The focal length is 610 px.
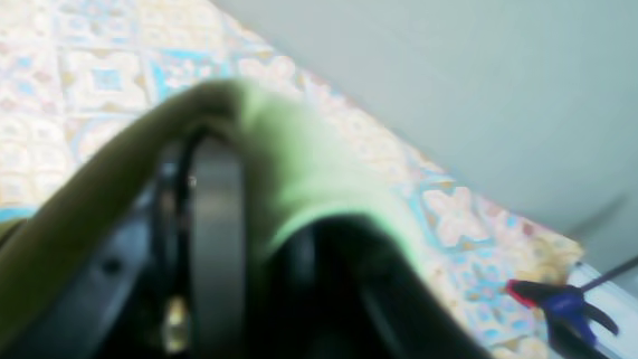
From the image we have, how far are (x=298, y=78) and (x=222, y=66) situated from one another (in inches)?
3.58

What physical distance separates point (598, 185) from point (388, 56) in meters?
0.257

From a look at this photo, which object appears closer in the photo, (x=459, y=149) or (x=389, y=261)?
(x=389, y=261)

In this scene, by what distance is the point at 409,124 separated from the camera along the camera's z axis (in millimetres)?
699

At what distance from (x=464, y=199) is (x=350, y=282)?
0.639 meters

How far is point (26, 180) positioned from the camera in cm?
44.9

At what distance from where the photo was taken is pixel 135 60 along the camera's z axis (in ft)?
1.886

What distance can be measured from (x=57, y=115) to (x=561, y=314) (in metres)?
0.535

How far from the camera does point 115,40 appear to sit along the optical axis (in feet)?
1.895

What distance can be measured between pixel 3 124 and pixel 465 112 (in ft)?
1.484

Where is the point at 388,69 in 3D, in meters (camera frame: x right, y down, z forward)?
(0.070, -0.114, 0.665)

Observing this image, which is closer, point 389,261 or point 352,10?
point 389,261

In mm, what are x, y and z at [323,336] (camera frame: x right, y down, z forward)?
(0, 24, 93)

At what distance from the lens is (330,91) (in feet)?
2.292

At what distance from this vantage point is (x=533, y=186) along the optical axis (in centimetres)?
70.4

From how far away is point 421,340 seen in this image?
0.072 metres

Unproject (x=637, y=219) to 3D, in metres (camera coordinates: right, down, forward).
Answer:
(0.333, 0.044, 0.693)

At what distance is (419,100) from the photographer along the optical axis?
26.67 inches

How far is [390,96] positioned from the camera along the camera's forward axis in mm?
686

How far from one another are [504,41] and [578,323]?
30.1cm

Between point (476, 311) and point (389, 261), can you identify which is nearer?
point (389, 261)
